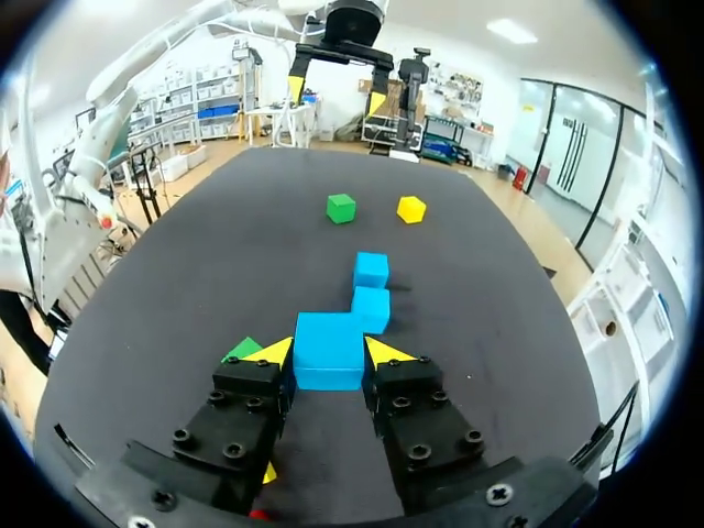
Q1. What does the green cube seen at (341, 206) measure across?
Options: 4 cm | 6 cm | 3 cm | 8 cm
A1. 4 cm

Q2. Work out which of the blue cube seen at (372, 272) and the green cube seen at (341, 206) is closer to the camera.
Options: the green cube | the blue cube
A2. the blue cube

